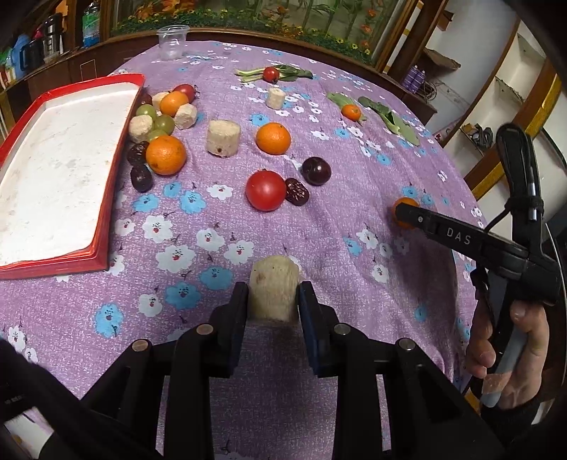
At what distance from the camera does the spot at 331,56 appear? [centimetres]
100.4 centimetres.
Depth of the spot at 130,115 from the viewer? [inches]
6.7 inches, roughly.
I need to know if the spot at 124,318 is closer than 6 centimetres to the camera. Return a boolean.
false
